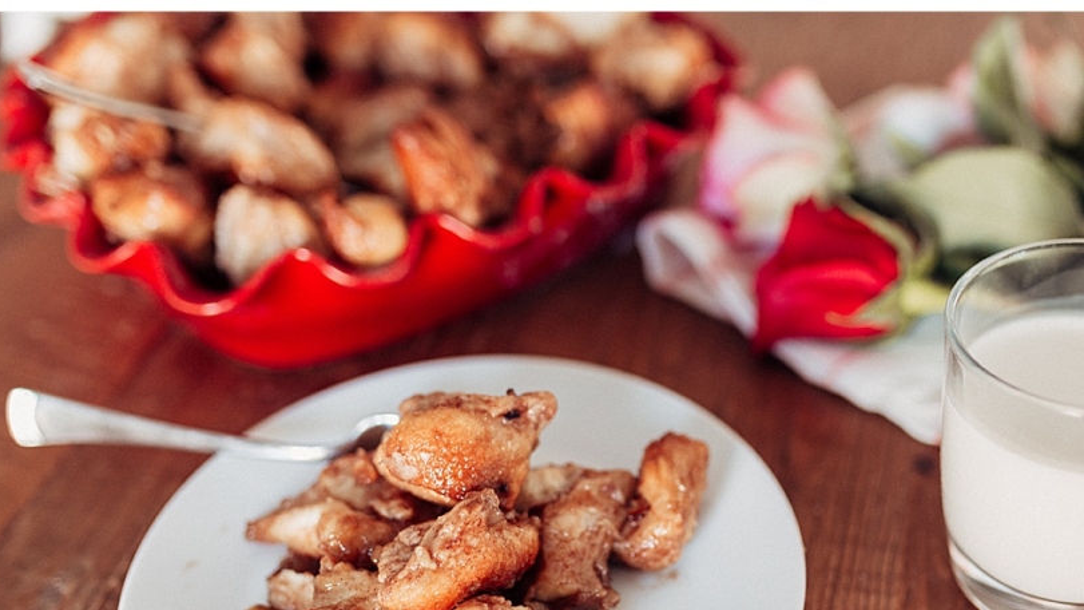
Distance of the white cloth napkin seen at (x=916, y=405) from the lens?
525mm, roughly.
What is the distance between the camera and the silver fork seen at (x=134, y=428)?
484mm, roughly.
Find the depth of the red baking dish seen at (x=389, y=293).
Estimated at 530mm.
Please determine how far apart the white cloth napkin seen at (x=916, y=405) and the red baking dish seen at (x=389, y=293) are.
Close to 176mm.
